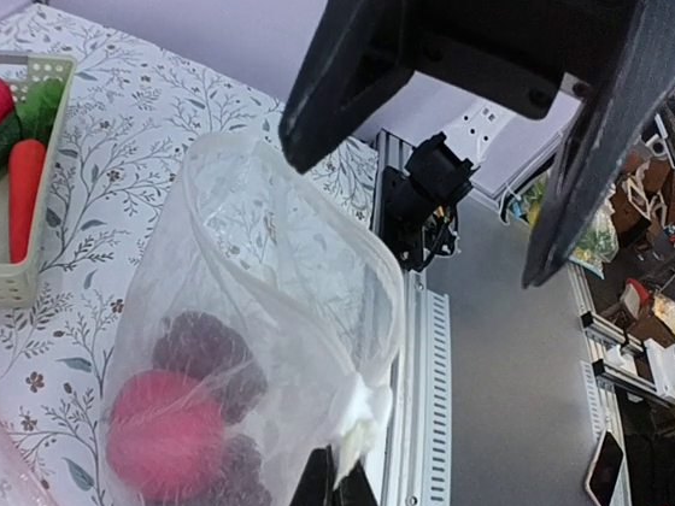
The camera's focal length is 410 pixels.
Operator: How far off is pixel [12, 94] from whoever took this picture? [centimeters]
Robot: 35.7 cm
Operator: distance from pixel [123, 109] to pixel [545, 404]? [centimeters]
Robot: 72.8 cm
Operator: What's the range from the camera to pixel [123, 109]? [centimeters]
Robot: 47.3 cm
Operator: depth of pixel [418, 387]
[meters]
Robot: 0.445 m
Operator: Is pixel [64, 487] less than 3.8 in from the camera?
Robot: no
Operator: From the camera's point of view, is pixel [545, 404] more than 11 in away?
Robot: yes
